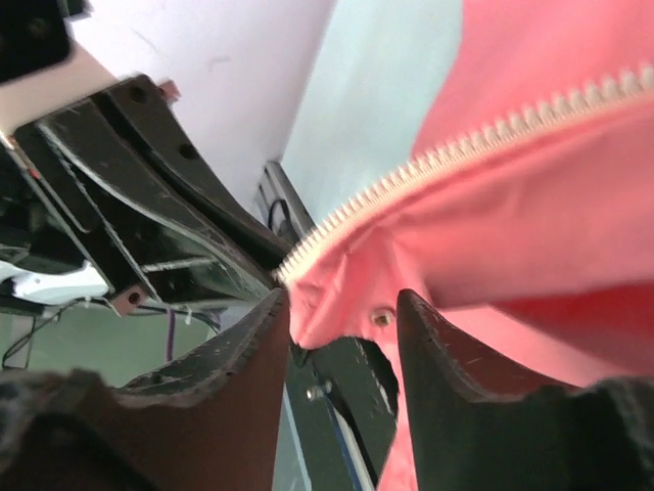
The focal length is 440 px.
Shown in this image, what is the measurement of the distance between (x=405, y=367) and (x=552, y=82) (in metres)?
0.131

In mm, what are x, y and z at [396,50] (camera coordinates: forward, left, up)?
(382, -62, 171)

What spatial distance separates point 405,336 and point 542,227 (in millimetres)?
51

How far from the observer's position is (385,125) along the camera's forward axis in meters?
0.371

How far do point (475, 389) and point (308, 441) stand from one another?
1.091 ft

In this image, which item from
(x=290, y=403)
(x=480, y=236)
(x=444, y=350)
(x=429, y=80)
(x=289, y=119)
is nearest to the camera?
(x=444, y=350)

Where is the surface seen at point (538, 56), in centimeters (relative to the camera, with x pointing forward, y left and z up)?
(18.4, -9.1, 8.1)

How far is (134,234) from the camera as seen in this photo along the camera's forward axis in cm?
20.6

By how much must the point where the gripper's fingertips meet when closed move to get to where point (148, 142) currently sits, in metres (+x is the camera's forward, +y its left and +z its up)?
(0.045, 0.083, 0.063)

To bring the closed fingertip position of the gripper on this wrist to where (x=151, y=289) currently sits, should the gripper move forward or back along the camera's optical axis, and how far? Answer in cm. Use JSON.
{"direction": "forward", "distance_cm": 6.8}

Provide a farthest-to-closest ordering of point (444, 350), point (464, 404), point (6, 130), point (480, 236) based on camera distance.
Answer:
point (6, 130), point (480, 236), point (444, 350), point (464, 404)

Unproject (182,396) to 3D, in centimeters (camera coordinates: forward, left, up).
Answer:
(6.5, 2.1, -2.2)

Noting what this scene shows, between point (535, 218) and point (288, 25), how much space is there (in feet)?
2.016

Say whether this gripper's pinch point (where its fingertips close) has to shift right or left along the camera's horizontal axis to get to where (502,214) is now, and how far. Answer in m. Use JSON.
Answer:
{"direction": "right", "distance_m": 0.048}

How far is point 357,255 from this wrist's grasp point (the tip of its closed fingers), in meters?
0.017

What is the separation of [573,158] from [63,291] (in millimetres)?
497

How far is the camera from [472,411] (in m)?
0.060

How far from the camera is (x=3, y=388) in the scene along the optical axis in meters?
0.035

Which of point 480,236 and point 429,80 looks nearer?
point 480,236

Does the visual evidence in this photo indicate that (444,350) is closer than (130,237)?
Yes

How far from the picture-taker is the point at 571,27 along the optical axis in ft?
0.562

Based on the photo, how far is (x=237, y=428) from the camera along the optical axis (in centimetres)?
8.2

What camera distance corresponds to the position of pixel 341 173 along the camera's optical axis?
43.7 centimetres

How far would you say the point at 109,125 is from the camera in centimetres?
19.9

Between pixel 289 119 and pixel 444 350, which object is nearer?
pixel 444 350

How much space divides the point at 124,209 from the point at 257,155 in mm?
534

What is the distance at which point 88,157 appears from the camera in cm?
18.2
